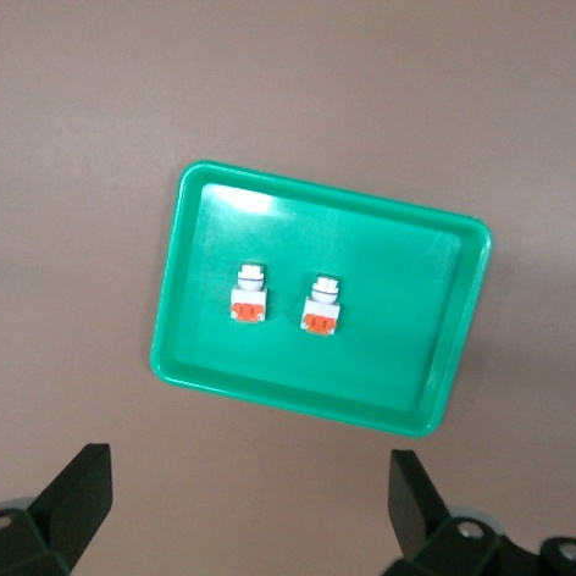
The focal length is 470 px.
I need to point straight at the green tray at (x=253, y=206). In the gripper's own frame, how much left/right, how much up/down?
0.8 inches to the left, 5.2 inches up.
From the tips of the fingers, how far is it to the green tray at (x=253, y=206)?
15.6 inches.
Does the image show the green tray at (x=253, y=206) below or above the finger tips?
Above.
